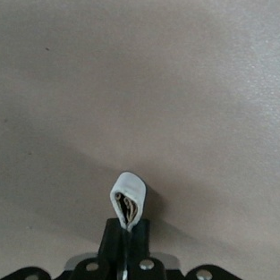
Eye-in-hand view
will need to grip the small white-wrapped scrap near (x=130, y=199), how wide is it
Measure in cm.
1.5 cm

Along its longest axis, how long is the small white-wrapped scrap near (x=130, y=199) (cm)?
2.4 cm

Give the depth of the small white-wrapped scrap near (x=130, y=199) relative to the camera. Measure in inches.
6.0 in

